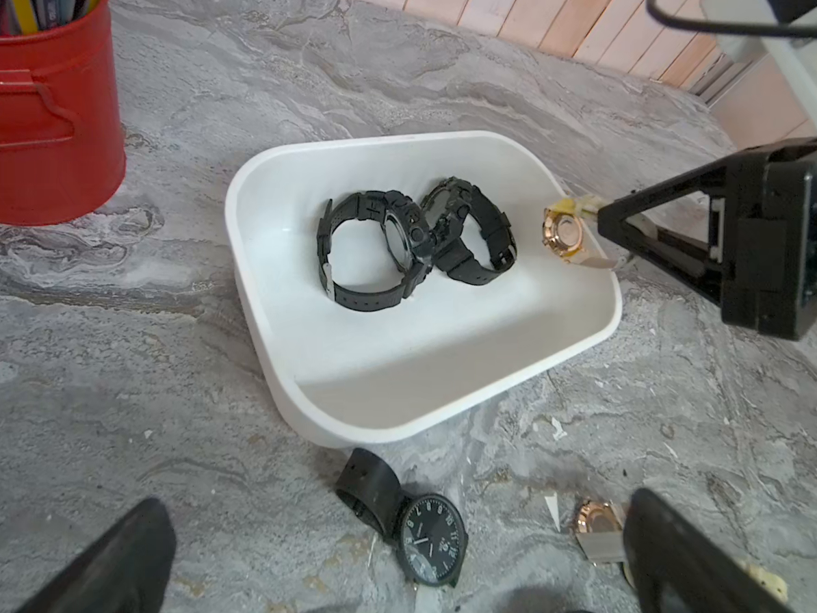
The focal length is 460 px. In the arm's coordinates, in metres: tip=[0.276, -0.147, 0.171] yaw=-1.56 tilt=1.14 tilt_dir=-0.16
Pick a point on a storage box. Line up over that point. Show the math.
Storage box: at (392, 360)
Where the gripper would land: (273, 572)
Gap right in the picture ≈ 0.055 m
Gap up in the picture ≈ 0.105 m
Picture right, in the arm's axes = (cos(yaw), sin(yaw)) = (cos(-1.56), sin(-1.56)) = (0.011, -1.000)
Picture up, in the arm's axes = (-sin(yaw), cos(yaw)) = (1.000, 0.011)
Move = gap right × picture right + gap up × picture up = 0.055 × (0.011, -1.000) + 0.105 × (1.000, 0.011) = (0.106, -0.054) m
New position = tip + move = (0.276, -0.147) + (0.106, -0.054) = (0.382, -0.201) m
Distance to move = √(0.106² + (-0.054)²) = 0.119 m
Lined up to begin with (within 0.02 m)? 0.119 ≥ 0.02, so no
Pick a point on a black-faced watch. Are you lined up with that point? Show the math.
Black-faced watch: at (429, 536)
Where the gripper would land: (273, 572)
Gap right in the picture ≈ 0.076 m
Gap up in the picture ≈ 0.016 m
Picture right, in the arm's axes = (cos(yaw), sin(yaw)) = (cos(-1.56), sin(-1.56)) = (0.011, -1.000)
Picture up, in the arm's axes = (-sin(yaw), cos(yaw)) = (1.000, 0.011)
Move = gap right × picture right + gap up × picture up = 0.076 × (0.011, -1.000) + 0.016 × (1.000, 0.011) = (0.017, -0.076) m
New position = tip + move = (0.276, -0.147) + (0.017, -0.076) = (0.293, -0.223) m
Distance to move = √(0.017² + (-0.076)²) = 0.078 m
Lined up (within 0.02 m)? 0.078 ≥ 0.02, so no
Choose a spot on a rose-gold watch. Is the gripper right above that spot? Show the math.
Rose-gold watch: at (565, 237)
Where the gripper would land: (273, 572)
Gap right in the picture ≈ 0.143 m
Gap up in the picture ≈ 0.165 m
Picture right, in the arm's axes = (cos(yaw), sin(yaw)) = (cos(-1.56), sin(-1.56)) = (0.011, -1.000)
Picture up, in the arm's axes = (-sin(yaw), cos(yaw)) = (1.000, 0.011)
Move = gap right × picture right + gap up × picture up = 0.143 × (0.011, -1.000) + 0.165 × (1.000, 0.011) = (0.167, -0.141) m
New position = tip + move = (0.276, -0.147) + (0.167, -0.141) = (0.443, -0.288) m
Distance to move = √(0.167² + (-0.141)²) = 0.219 m
Lined up (within 0.02 m)? 0.219 ≥ 0.02, so no
